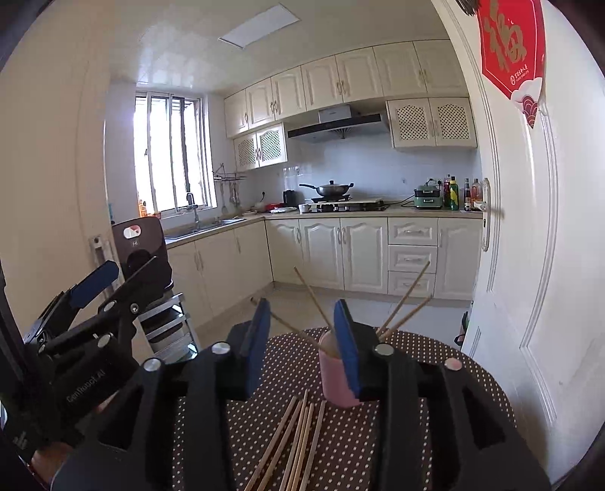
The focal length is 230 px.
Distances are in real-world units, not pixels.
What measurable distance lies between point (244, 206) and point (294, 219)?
93.5 cm

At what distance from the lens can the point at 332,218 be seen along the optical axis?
192.7 cm

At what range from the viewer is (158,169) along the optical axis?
1882mm

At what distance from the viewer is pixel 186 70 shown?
1.491m

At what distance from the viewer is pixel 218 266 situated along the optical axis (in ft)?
5.916

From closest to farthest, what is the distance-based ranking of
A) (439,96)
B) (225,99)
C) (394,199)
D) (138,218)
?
(138,218)
(439,96)
(394,199)
(225,99)

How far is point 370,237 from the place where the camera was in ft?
5.902

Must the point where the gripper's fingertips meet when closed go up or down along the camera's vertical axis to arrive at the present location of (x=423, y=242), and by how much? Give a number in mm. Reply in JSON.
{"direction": "up", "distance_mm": 73}

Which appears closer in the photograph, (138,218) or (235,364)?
(235,364)

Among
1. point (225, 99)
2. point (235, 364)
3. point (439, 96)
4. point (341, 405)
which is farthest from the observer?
point (225, 99)

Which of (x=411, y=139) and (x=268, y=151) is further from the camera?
(x=268, y=151)

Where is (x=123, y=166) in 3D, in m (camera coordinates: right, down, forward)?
(-1.512, -0.687, 1.487)

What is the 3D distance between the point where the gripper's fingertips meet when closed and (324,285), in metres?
2.064

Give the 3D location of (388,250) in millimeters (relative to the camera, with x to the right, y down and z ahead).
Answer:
(684, 27, 1745)

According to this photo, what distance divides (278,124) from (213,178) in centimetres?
90.4

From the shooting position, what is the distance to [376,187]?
7.011 feet

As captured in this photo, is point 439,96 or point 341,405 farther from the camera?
point 439,96

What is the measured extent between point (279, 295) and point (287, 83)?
2.106 meters

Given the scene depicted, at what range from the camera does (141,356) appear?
33.9 cm

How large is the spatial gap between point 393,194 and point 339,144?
2.404ft

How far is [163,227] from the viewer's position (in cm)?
191.1

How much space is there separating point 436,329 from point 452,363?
1.622 meters

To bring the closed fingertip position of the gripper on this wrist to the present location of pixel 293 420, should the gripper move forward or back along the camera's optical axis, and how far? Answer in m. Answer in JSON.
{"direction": "forward", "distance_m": 0.144}

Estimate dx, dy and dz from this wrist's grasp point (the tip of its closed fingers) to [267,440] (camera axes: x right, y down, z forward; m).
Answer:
(-0.047, 0.232, 0.110)

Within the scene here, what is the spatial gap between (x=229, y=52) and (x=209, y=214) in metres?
1.647

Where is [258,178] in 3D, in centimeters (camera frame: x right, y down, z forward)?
(-53.4, -86.0, 282.9)

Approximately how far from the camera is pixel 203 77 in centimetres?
172.2
